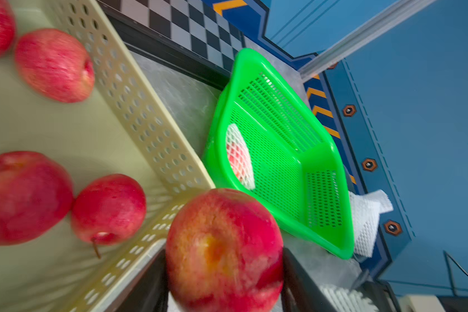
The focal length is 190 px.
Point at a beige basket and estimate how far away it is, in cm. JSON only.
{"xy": [41, 280], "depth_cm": 15.8}
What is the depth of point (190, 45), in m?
0.317
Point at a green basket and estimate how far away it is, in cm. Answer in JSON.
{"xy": [301, 188], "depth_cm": 48.7}
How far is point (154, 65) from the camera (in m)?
0.300
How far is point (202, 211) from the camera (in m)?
0.079
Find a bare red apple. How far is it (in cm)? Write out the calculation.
Pixel: (52, 59)
Edges: (43, 94), (68, 34)
Span in the image = √((68 − 43)² + (94 − 34)²) = 65 px
True span ≈ 5.7 cm
Distance from the camera = focal length × true span ÷ span in the image = 190 × 5.7 ÷ 65 = 16.7 cm
